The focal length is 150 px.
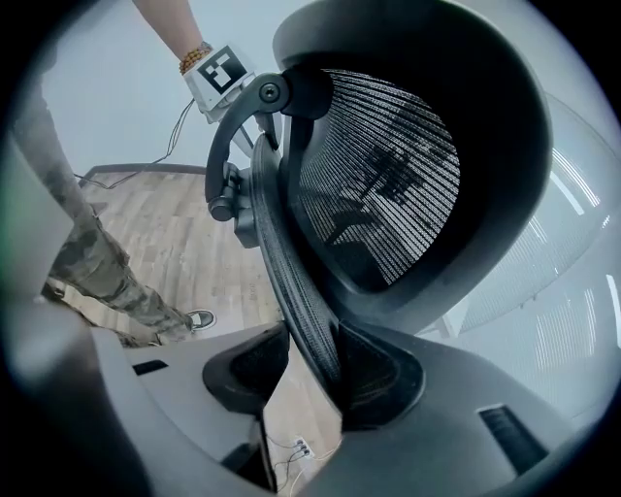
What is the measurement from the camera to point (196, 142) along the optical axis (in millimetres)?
1120

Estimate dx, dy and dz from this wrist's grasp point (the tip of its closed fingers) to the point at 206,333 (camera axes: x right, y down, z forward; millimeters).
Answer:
(-577, 423, 532)

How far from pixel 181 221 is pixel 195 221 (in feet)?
0.37

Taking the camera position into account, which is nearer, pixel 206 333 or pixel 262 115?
pixel 262 115

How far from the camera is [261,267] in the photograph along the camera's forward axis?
104.5cm

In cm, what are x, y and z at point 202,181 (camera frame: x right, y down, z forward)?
(-116.6, -70.8, 126.9)

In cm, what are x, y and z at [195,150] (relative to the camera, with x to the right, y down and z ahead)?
(-127.6, -105.9, 118.0)

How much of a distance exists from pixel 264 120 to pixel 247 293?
923 mm

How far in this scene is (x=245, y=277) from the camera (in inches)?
37.29

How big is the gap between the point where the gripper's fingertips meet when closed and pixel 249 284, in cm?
94.2

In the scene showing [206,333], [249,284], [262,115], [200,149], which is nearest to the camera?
[262,115]

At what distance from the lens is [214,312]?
0.73 metres

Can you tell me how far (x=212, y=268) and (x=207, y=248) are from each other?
164mm

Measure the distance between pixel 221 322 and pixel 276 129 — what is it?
0.93 meters

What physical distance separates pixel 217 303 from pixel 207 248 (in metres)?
0.41

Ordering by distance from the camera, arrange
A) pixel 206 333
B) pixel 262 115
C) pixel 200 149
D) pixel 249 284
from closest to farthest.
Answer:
pixel 262 115 → pixel 206 333 → pixel 249 284 → pixel 200 149

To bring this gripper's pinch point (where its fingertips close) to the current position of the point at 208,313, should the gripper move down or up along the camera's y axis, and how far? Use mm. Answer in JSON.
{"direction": "down", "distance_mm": 320}

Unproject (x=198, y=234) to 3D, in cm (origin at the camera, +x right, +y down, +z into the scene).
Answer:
(-85.7, -9.9, 94.5)

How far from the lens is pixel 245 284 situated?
913mm

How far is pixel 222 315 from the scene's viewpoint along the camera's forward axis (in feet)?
2.42

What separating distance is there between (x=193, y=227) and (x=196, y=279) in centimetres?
44.0

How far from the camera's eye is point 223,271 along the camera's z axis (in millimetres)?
893

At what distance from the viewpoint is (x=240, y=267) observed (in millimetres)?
966

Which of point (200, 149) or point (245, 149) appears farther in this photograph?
point (200, 149)

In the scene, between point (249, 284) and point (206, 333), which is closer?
point (206, 333)

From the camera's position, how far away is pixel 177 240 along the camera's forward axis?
33.02 inches
